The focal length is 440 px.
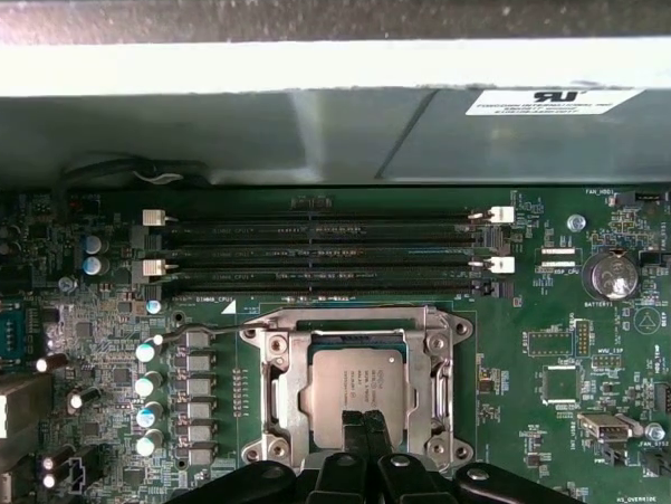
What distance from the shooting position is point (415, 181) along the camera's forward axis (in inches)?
7.64

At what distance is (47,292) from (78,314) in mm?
17

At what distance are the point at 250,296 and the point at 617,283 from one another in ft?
0.530

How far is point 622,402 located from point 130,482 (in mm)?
226

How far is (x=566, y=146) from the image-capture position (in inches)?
5.09

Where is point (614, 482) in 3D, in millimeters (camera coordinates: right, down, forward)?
(127, 105, 199)

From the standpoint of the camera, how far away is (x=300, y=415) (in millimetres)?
189

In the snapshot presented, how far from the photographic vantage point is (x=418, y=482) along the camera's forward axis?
0.310 ft

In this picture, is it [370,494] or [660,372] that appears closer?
[370,494]

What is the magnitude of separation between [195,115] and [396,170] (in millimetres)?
80

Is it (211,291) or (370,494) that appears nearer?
(370,494)

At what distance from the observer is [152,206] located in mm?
196

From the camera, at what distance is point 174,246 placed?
19.1 cm

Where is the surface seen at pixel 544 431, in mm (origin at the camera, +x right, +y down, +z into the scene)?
(94, 81, 199)

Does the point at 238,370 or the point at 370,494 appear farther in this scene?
the point at 238,370

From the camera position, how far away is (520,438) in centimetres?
19.8

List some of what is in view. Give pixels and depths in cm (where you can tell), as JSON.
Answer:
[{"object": "cpu cover", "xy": [434, 390], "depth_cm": 19.2}, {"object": "thin wire locking lever", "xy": [227, 330]}, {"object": "case wall", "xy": [308, 134], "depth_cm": 12.4}]

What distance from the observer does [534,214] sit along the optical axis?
0.198 metres
